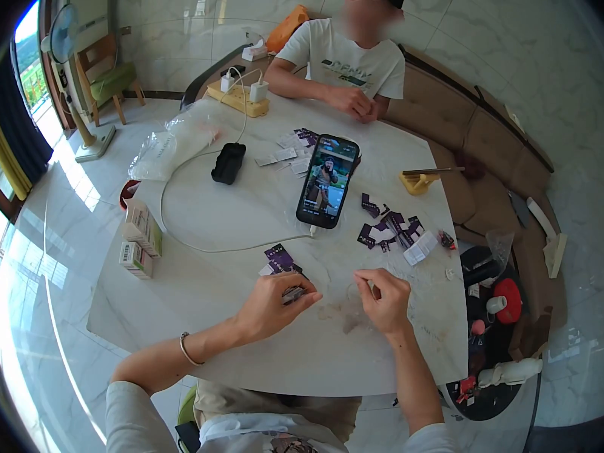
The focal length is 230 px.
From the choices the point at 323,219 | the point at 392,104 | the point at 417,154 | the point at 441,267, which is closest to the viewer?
the point at 323,219

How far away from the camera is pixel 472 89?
1.29 meters

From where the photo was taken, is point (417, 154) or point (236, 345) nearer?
point (236, 345)

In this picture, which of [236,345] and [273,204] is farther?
[273,204]

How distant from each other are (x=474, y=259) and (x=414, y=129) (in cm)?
140.2

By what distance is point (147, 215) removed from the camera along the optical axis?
30.6 cm

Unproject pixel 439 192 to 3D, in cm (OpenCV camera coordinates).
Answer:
(41.1, -10.4, 60.4)

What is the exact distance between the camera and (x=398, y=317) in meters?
0.31

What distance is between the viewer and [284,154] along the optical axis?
1.737 ft

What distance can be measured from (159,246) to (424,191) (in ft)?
2.16

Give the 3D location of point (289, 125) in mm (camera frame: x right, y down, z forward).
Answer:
(-38, -281, 600)

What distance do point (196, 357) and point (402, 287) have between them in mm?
305

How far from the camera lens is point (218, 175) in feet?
1.51

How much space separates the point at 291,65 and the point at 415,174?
538mm

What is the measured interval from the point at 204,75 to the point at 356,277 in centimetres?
135.8

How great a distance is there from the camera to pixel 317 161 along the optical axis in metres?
0.41

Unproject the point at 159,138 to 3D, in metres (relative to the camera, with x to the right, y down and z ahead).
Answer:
(-0.342, -0.208, 0.448)

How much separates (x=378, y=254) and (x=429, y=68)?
5.797 ft

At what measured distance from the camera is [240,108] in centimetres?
57.5

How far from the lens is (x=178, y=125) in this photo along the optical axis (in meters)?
0.46

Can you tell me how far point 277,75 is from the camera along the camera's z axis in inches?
25.08

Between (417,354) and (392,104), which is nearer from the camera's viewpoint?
(417,354)

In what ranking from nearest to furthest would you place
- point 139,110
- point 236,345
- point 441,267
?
point 236,345 < point 441,267 < point 139,110
